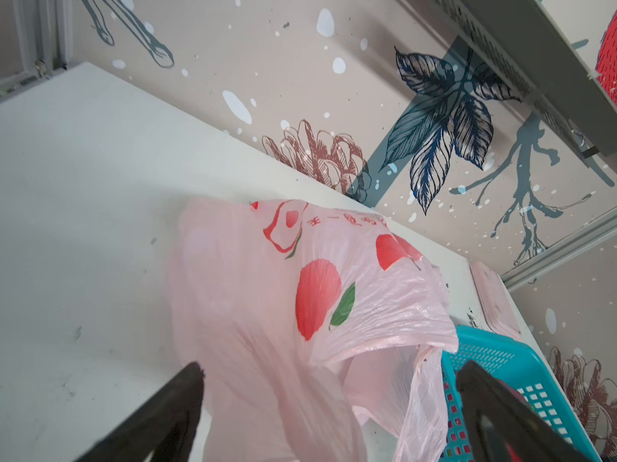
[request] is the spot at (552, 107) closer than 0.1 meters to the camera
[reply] no
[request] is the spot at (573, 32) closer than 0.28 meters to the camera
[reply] no
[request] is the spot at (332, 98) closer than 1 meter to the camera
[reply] yes
